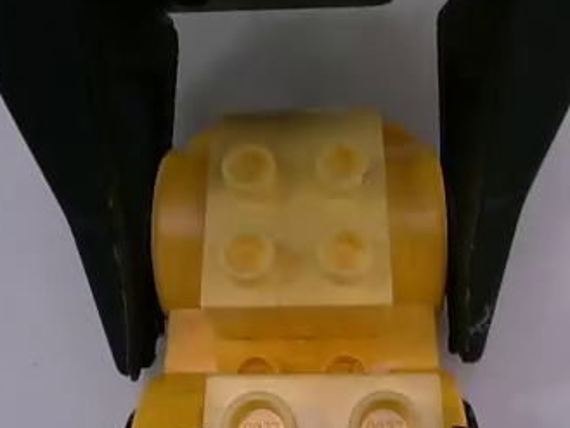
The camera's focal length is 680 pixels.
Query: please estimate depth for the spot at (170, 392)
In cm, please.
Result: about 11.5cm
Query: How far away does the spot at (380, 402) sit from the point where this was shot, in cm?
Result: about 8.9cm
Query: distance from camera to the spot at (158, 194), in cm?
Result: about 12.7cm
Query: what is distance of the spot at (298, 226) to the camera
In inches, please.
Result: about 4.6in
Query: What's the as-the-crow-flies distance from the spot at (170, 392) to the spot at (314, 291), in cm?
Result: about 3.0cm
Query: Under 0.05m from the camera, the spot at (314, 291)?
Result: no
